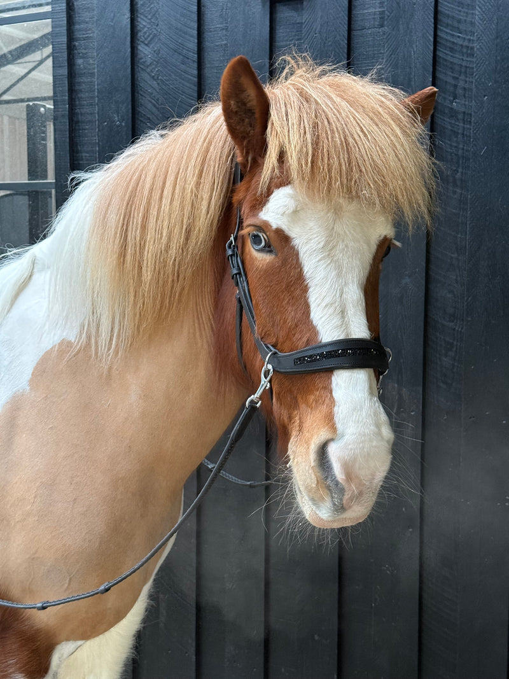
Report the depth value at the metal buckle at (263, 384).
The depth is 33.2 in.
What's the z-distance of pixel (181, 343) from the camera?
Its depth is about 36.5 in.
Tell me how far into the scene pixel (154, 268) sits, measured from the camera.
The camera is 35.5 in from pixel (154, 268).
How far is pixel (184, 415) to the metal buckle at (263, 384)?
Just about 5.6 in.
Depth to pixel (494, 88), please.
Close to 46.6 in.
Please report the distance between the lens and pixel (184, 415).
Roughly 36.7 in from the viewpoint.
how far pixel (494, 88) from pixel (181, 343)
Best guess: 27.5 in.
